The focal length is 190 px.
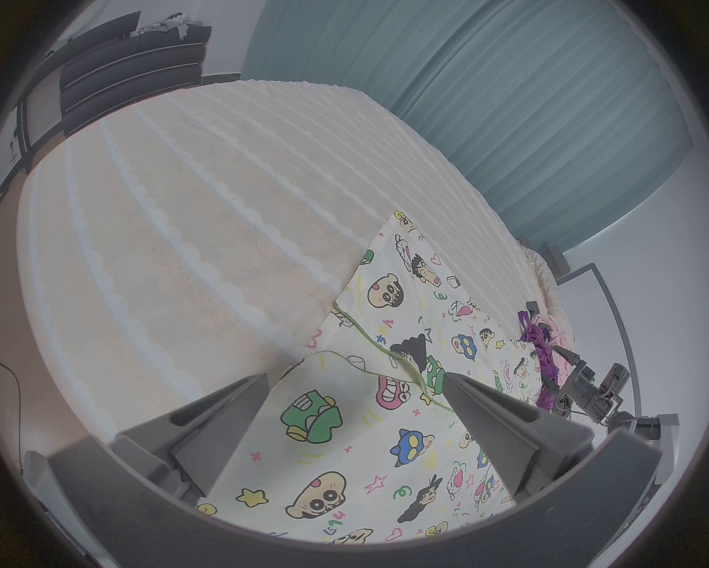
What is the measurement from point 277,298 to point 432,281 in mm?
216

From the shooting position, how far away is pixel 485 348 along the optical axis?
288 millimetres

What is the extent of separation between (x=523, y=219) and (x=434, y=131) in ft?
3.079

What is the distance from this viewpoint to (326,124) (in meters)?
0.373

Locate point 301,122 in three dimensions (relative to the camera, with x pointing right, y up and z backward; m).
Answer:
(-0.112, 0.344, -0.327)

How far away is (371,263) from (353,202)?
11.3 centimetres

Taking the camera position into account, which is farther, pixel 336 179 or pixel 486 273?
pixel 486 273

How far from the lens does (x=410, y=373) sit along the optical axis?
0.644 ft

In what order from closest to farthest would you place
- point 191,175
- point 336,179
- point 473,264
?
point 191,175
point 336,179
point 473,264

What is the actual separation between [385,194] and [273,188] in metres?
0.211

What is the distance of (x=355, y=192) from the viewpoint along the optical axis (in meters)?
0.295

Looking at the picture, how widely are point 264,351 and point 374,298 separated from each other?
12.3 cm

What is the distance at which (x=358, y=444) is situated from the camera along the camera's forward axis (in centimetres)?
13.6

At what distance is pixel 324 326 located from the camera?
0.175m

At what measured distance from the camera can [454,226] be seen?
1.501 feet

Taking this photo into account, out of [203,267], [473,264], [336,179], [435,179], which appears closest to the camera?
[203,267]

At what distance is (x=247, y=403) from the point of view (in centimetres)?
7.0

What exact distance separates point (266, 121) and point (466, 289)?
50.7 centimetres

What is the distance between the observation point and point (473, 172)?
3.568ft

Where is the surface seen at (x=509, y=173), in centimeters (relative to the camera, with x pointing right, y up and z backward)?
(107.3, 76.1, -98.0)

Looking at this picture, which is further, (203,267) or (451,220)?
(451,220)

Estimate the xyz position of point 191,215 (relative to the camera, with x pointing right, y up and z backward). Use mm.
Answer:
(-163, 69, -150)

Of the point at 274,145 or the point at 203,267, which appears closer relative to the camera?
the point at 203,267
